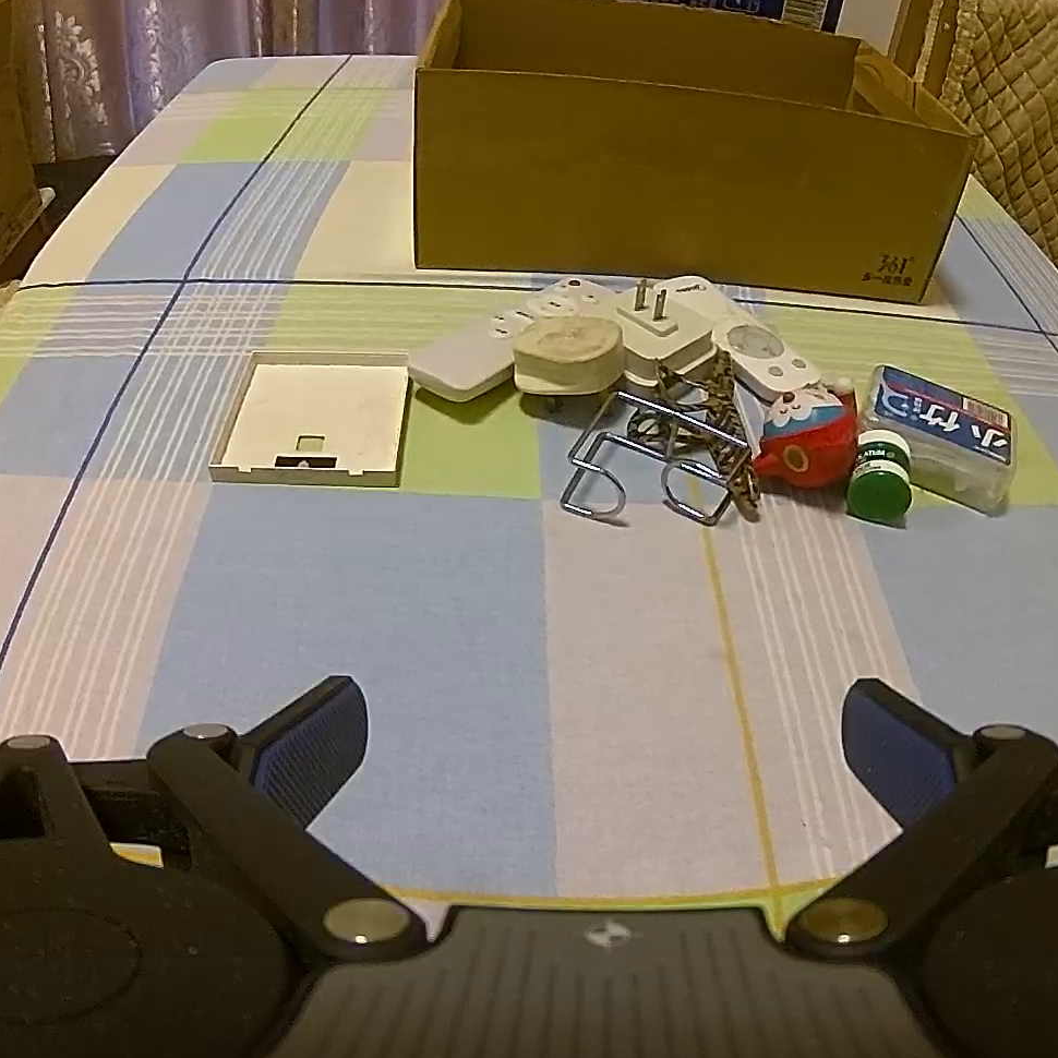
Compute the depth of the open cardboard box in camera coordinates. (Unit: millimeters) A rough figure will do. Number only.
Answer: 444
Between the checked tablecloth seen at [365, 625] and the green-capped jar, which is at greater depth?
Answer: green-capped jar
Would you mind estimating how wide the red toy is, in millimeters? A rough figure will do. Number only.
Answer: 44
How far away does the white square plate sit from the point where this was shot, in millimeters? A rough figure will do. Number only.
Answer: 368
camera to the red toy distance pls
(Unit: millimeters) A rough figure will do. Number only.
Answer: 352
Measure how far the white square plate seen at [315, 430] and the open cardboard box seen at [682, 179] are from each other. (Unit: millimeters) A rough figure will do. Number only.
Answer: 247
